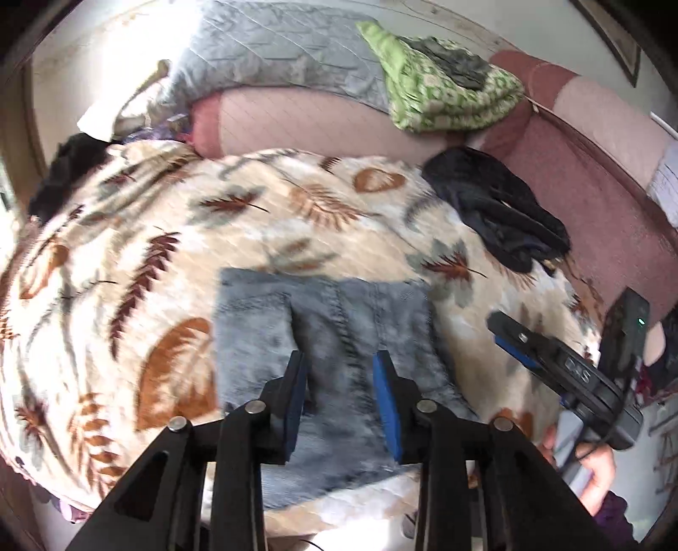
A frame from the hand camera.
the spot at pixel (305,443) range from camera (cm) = 17.0
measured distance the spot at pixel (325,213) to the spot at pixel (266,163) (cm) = 23.8
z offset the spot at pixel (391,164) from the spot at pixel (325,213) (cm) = 19.5
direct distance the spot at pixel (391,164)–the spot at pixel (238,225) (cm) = 44.7
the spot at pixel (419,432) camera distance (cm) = 7.1
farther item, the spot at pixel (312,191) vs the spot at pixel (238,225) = spot at pixel (312,191)
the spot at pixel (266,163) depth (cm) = 52.6
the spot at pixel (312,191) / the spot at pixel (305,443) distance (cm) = 41.9
